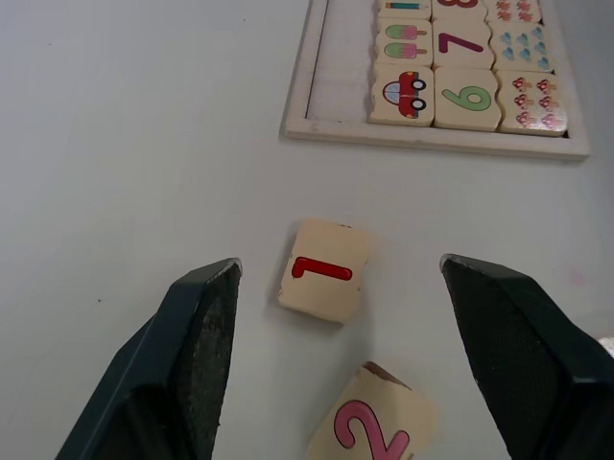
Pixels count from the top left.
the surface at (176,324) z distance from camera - 62 mm
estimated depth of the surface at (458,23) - 192 mm
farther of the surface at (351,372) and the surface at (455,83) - The surface at (455,83)
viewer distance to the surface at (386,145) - 161 mm
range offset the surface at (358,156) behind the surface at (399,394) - 45 mm
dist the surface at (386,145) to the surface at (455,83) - 47 mm
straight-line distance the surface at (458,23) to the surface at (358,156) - 100 mm
